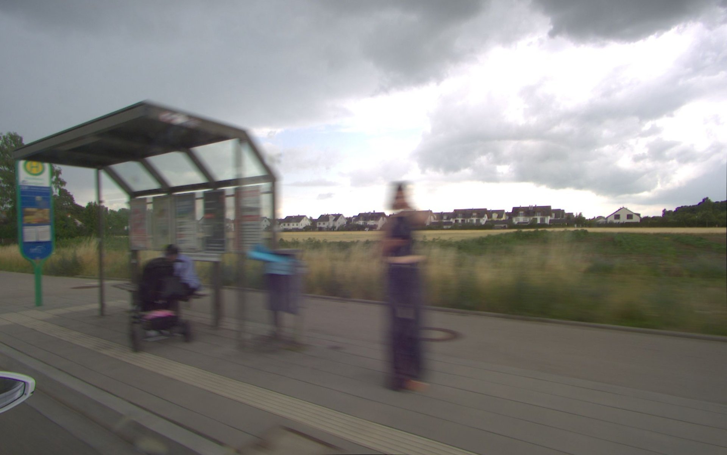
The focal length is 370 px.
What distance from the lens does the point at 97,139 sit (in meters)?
4.35

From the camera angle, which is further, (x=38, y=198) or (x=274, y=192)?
(x=38, y=198)

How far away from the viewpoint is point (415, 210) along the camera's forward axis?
329 cm

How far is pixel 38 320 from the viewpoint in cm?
601

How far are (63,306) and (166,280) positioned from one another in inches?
183

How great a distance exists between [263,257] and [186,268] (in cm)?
148

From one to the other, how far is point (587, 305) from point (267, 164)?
208 inches

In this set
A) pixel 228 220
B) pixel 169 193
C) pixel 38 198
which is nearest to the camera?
pixel 228 220

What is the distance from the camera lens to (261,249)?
171 inches

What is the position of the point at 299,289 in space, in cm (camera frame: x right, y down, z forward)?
(-74, 61, 427)

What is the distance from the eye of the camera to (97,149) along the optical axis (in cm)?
528

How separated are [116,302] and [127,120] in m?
5.53

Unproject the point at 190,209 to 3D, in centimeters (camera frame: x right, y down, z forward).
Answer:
(-269, -36, 575)

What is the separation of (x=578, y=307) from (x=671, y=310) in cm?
126

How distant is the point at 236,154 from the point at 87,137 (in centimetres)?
166

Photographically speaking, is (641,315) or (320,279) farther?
(320,279)

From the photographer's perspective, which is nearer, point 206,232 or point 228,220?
point 228,220

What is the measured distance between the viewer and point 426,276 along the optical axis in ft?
10.7

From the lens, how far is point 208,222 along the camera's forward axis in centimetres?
548

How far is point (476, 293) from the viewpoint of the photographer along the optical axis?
6788 millimetres

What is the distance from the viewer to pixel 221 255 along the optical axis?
547cm

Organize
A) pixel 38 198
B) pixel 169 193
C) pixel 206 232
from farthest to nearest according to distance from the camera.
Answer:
pixel 38 198, pixel 169 193, pixel 206 232

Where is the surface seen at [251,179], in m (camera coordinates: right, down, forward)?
(-1.55, -0.73, 5.12)
